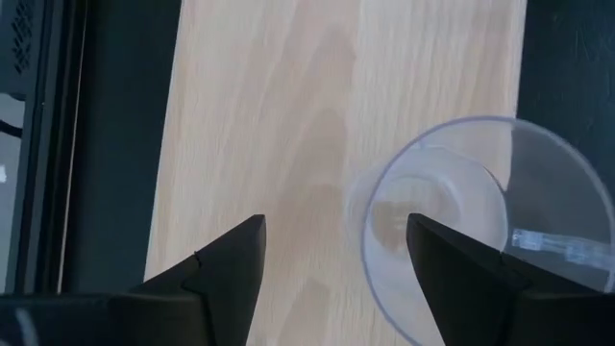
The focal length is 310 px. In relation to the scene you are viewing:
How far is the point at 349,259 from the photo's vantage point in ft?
0.579

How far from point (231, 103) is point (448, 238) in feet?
0.473

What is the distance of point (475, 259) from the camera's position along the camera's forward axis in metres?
0.070

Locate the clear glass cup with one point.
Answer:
(483, 211)

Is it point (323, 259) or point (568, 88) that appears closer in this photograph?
point (323, 259)

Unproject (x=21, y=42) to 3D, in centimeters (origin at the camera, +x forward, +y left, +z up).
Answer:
(22.0, 20.5, 9.5)

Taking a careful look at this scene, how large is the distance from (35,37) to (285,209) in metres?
0.217

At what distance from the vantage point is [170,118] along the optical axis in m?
0.184

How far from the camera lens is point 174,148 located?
7.19 inches

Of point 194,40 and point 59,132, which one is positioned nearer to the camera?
point 194,40

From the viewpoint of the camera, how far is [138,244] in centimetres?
22.0

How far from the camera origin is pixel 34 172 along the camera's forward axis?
0.214 m

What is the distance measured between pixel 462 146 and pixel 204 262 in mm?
161

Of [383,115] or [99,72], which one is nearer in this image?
[383,115]

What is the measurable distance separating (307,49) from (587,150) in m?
0.206

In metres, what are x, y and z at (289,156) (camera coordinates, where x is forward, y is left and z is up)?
(0.181, 0.012, 0.012)

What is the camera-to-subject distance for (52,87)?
0.705 feet

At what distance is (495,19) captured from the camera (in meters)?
0.181
